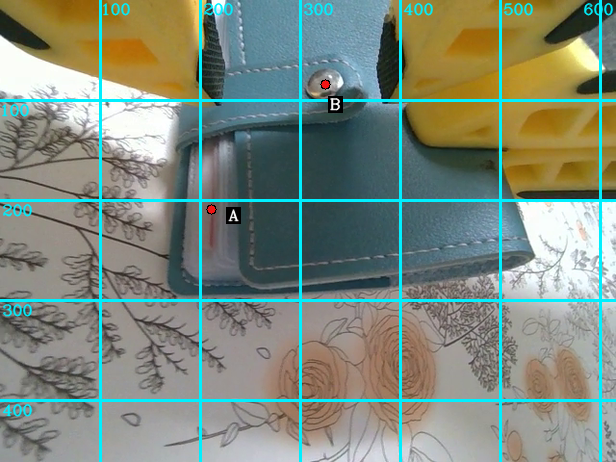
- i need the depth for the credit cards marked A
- I'd say 9.4 centimetres.
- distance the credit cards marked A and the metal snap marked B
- Around 4.3 centimetres.
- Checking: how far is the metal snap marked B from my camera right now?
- Close to 9.5 centimetres.
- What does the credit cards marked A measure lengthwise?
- Estimated 3.8 centimetres.
